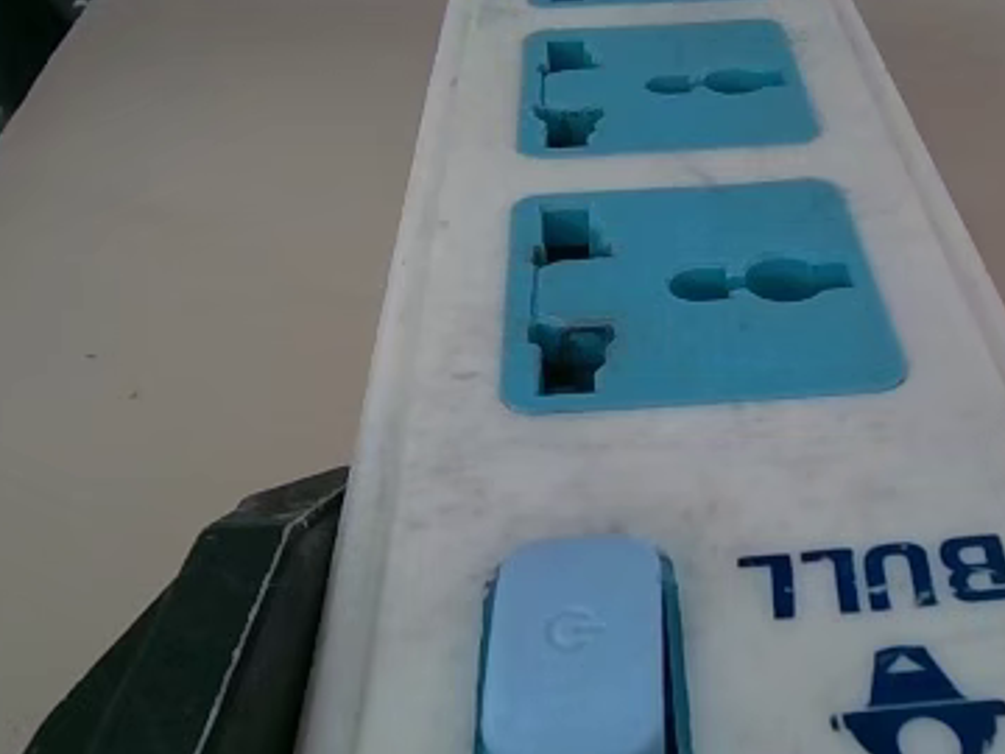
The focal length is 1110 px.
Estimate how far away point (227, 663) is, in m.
0.066
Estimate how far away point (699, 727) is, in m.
0.065
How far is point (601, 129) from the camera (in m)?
0.118
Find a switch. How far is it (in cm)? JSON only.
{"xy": [576, 674], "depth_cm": 6.5}
